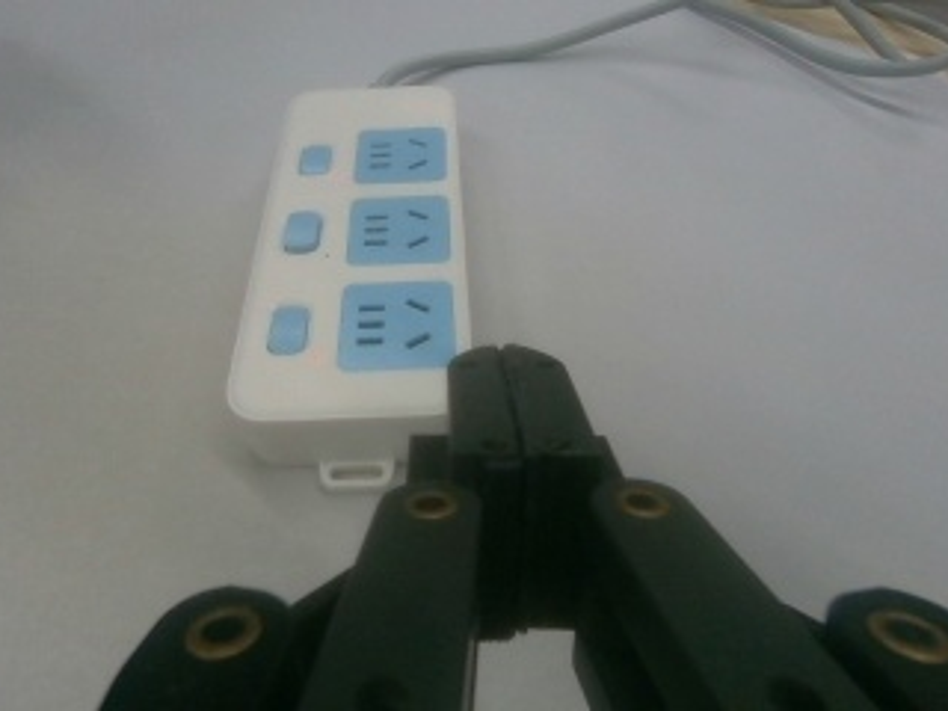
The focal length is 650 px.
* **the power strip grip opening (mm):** 75
